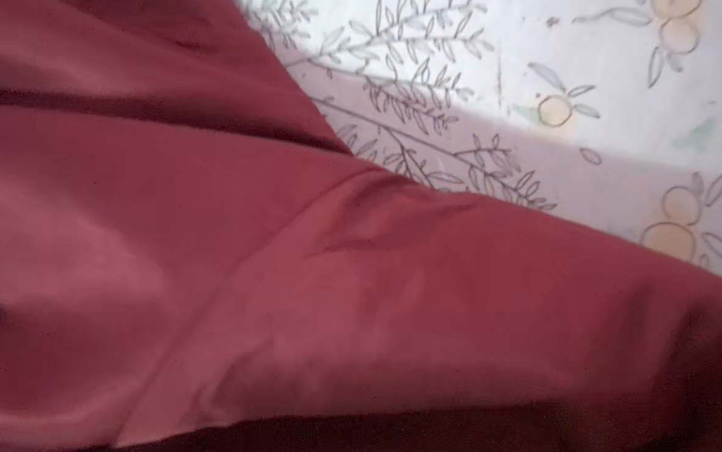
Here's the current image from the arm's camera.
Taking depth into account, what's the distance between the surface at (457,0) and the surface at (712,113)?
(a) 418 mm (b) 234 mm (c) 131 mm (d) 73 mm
(d)
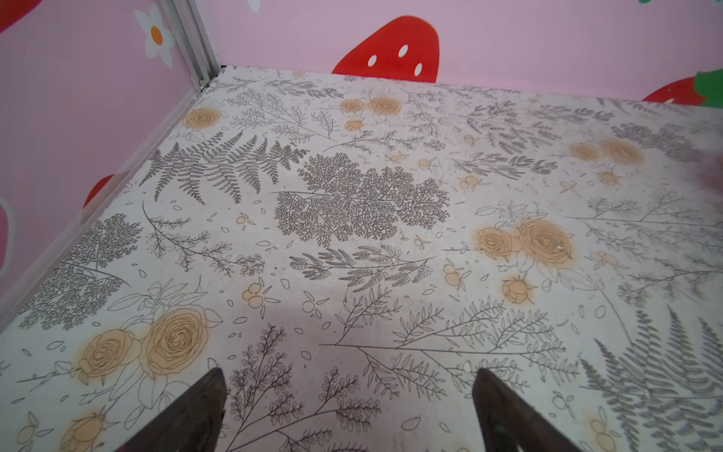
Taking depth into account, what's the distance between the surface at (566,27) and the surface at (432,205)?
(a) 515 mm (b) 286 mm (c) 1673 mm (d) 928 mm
(b)
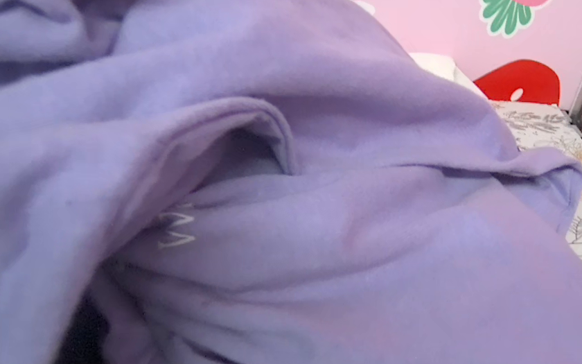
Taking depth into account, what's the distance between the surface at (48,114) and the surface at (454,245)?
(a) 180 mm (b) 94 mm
(b)
